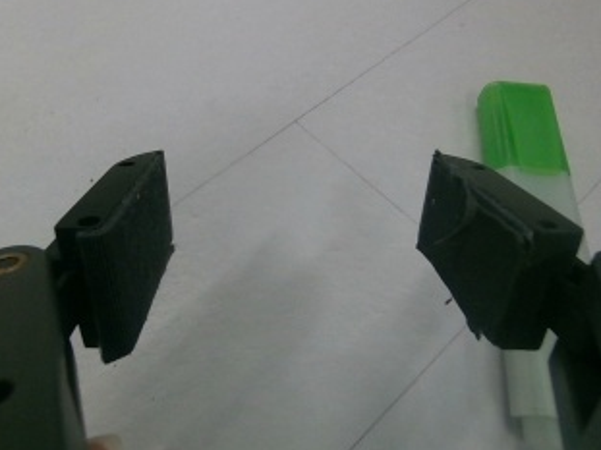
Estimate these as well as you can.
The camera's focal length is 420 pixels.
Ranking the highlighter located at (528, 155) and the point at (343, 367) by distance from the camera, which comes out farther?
highlighter located at (528, 155)
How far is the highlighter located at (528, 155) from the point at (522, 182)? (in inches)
0.5
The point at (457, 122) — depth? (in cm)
17.0
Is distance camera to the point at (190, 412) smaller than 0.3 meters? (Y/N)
Y
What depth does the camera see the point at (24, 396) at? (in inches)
2.0
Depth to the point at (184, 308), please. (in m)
0.128
